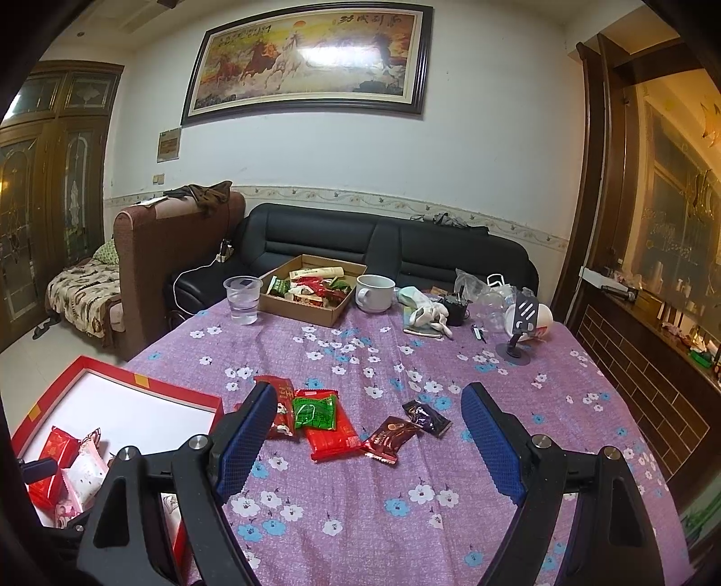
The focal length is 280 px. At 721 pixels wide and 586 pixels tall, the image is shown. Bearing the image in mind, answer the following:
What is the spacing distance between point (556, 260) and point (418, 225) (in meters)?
1.053

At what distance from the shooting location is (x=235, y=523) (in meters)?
0.171

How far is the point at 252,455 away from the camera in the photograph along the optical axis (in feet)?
0.264

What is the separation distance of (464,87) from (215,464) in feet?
6.655

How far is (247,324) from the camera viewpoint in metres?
0.484

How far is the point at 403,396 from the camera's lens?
14.64 inches

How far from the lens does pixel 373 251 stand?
4.963 feet

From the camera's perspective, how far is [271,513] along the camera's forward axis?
7.57 inches

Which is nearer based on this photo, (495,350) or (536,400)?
(536,400)

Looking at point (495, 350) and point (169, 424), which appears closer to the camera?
point (169, 424)

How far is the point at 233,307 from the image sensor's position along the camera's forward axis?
47.1 cm

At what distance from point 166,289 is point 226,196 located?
0.640 m

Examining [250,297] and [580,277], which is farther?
[580,277]

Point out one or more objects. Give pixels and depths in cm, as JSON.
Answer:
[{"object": "green packet", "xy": [316, 411], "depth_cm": 29.1}, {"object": "worktop", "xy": [451, 473], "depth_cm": 26.0}, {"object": "long red packet", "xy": [334, 440], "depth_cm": 27.3}]

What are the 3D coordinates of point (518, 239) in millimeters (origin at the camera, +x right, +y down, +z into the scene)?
(1010, -478, 1621)

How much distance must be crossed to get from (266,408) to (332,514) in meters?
0.184

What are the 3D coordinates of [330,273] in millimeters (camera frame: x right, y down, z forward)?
(-98, -97, 716)

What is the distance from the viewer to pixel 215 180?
171.4 centimetres
